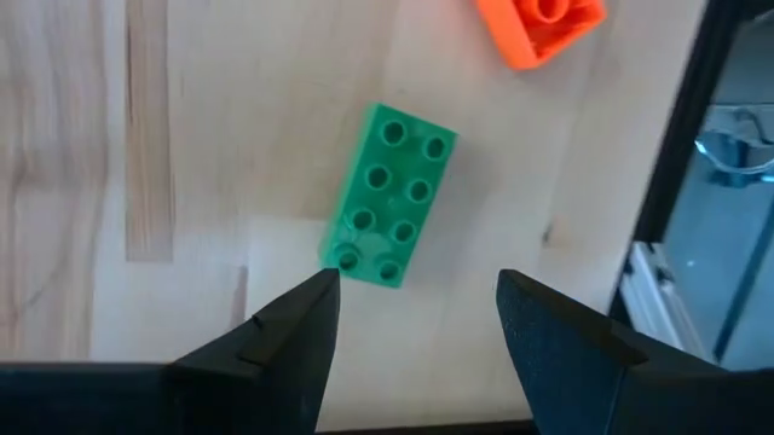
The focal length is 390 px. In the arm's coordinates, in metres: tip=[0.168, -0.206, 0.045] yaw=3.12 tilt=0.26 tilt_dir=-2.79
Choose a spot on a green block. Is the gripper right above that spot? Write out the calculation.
Green block: at (406, 145)
Spot straight below the gripper: (393, 250)
Gap right in the image: about 0.005 m
Gap up in the image: about 0.037 m
Image right, in the arm's axes = (cos(yaw), sin(yaw)) = (cos(3.12), sin(3.12)) = (-1.000, 0.022)
Image up, in the arm's axes = (-sin(yaw), cos(yaw)) = (-0.022, -1.000)
Move = gap right * image right + gap up * image up = 0.005 * (-1.000, 0.022) + 0.037 * (-0.022, -1.000) = (-0.006, -0.037) m
Target = tip + move = (0.168, -0.206) + (-0.006, -0.037) = (0.162, -0.243) m
Length of the move = sqrt((-0.006)^2 + (-0.037)^2) = 0.037 m
Lined up (within 0.02 m)? 0.037 >= 0.02, so no
